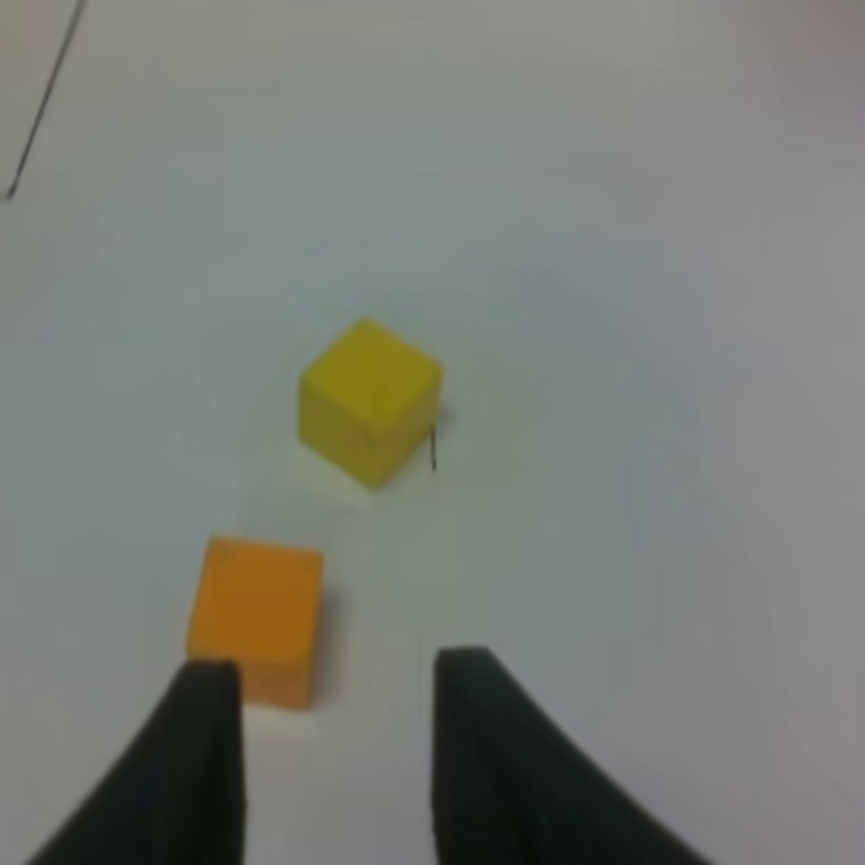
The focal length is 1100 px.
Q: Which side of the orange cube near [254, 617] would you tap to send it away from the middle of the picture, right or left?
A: Right.
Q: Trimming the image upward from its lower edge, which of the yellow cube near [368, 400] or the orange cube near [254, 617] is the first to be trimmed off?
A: The orange cube.
